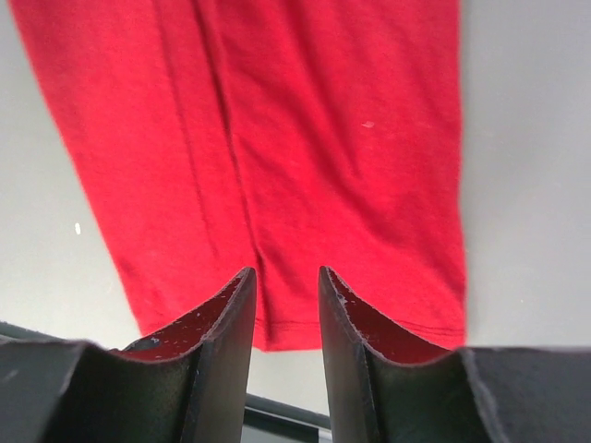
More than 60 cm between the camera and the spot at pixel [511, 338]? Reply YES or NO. NO.
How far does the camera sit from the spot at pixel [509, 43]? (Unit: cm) Estimated at 18.5 cm.
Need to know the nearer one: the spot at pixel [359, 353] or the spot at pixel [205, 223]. The nearer one is the spot at pixel [359, 353].
